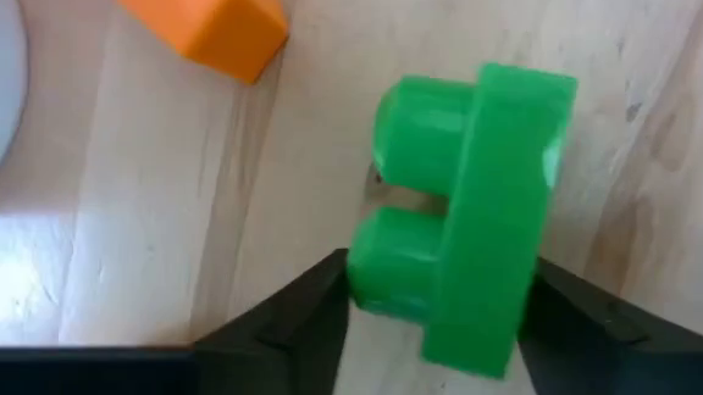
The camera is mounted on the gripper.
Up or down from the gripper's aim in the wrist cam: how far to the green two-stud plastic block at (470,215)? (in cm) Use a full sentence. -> In the eye-in-hand camera, the up/down gap between the gripper's aim and the green two-stud plastic block at (470,215) is 2.8 cm up.
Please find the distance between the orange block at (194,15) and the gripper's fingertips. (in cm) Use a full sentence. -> Measured at the fingertips, my distance to the orange block at (194,15) is 8.1 cm.
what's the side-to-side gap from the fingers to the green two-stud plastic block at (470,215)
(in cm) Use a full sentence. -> To be in line with the green two-stud plastic block at (470,215), the fingertips should slide 0.4 cm right.
